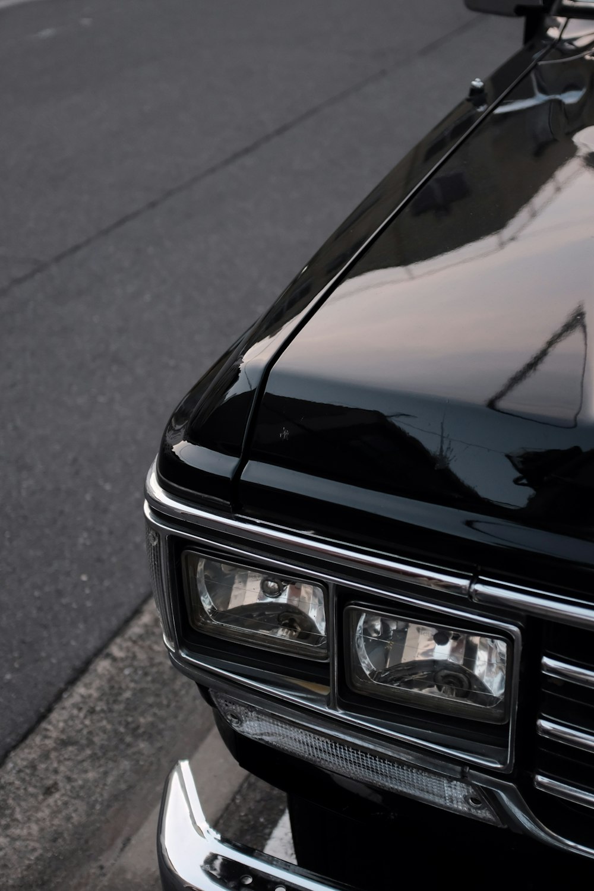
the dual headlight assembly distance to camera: 1.3 metres
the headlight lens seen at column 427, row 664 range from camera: 1.3 metres
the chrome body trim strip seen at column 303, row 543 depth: 1.3 metres
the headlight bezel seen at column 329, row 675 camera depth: 1.4 metres
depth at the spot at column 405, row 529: 1.3 metres
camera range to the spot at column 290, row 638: 1.4 metres
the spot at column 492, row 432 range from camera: 1.3 metres
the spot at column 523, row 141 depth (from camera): 1.7 metres
